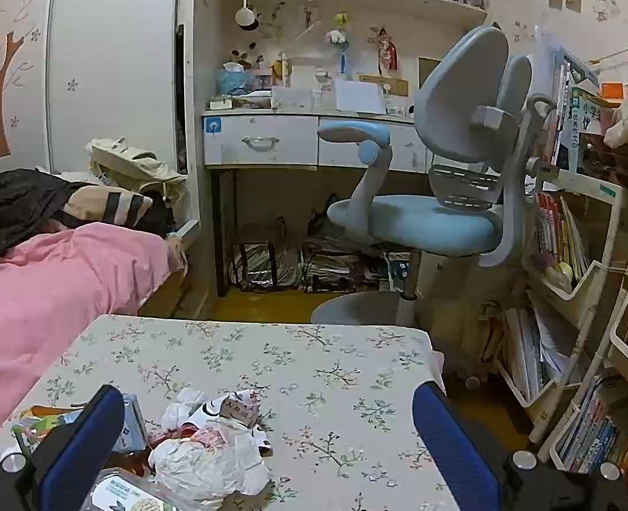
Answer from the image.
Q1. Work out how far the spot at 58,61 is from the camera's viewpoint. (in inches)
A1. 38.8 in.

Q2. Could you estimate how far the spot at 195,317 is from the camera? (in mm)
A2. 1167 mm.

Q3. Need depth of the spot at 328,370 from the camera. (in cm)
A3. 42.7 cm.

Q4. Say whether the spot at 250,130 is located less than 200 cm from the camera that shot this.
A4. Yes.

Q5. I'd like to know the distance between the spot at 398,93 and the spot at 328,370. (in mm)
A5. 1616 mm.

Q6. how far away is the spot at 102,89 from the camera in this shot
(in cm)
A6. 105.8 cm.

